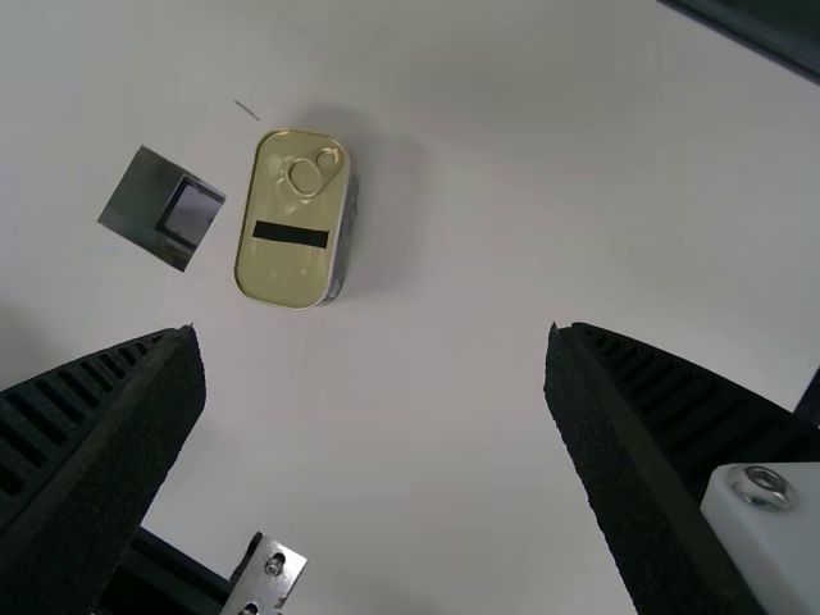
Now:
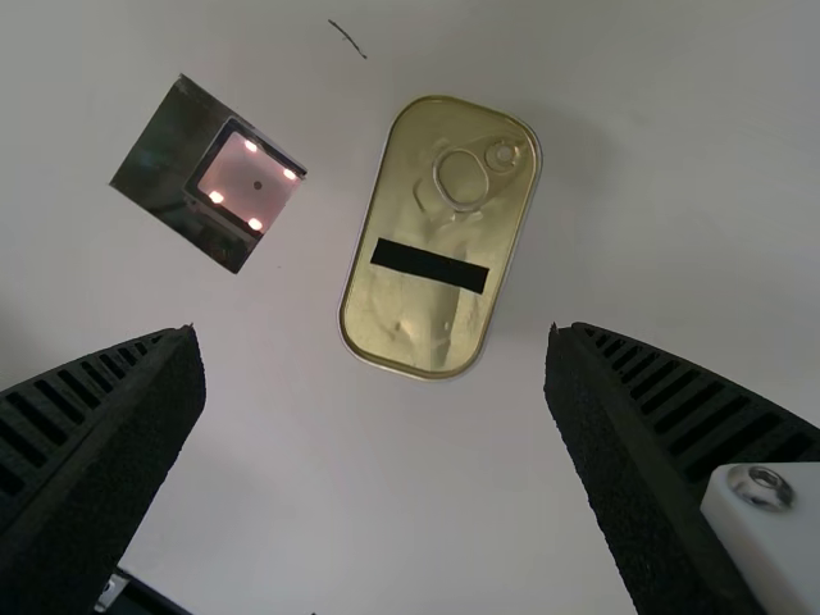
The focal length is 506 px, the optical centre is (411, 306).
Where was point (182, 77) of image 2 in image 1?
[142, 147]
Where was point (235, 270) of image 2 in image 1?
[182, 269]
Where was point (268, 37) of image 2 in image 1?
[196, 117]
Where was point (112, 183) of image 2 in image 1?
[98, 220]
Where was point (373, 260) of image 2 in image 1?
[254, 235]
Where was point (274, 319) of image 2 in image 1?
[211, 301]
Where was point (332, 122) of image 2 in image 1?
[240, 163]
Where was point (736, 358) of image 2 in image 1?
[546, 291]
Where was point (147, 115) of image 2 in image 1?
[122, 175]
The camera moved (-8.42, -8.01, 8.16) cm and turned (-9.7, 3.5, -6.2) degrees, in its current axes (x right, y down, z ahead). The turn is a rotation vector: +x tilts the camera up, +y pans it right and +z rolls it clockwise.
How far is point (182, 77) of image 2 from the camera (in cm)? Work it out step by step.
Match in image 1: (142, 147)
Lens distortion: small
With the camera's turn undone = (142, 147) rotated by (9.7, -3.5, 6.2) degrees = (104, 4)
Shift in x = 104 - 182 = -78 px
Pixels from centre = 104 - 411 = -307 px
Depth = (focal length * move right - pixels from centre * move ahead) / shift = (506 * (-8.42) - (-307) * 8.16) / (-78) = (-4260.52 - (-2505.12)) / (-78) = -1755.4 / (-78) = 22.5 cm
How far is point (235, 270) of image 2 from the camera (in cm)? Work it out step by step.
Match in image 1: (182, 269)
Lens distortion: small
With the camera's turn undone = (182, 269) rotated by (9.7, -3.5, 6.2) degrees = (146, 150)
Shift in y = 150 - 270 = -120 px
Pixels from centre = 150 - 306 = -156 px
Depth = (focal length * move down - pixels from centre * move ahead) / shift = (506 * (-8.01) - (-156) * 8.16) / (-120) = (-4053.06 - (-1272.96)) / (-120) = -2780.1 / (-120) = 23.2 cm
